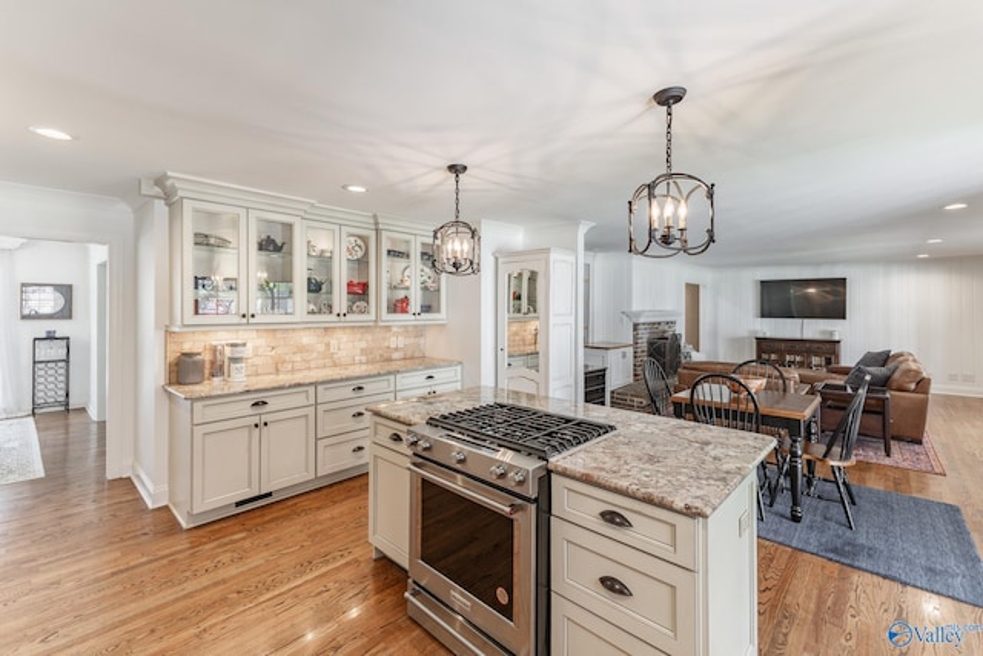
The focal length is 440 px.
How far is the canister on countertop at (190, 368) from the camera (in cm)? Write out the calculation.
Edges: (190, 351), (190, 385)
True span: about 25.1 cm
Apparent span = 385 - 351 = 34 px
Depth = focal length * true span / apparent span = 440 * 25.1 / 34 = 324.8 cm
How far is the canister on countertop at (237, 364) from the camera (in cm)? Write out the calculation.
Edges: (235, 342), (235, 381)
True span: about 31.2 cm
Apparent span = 381 - 342 = 39 px
Depth = focal length * true span / apparent span = 440 * 31.2 / 39 = 352.0 cm
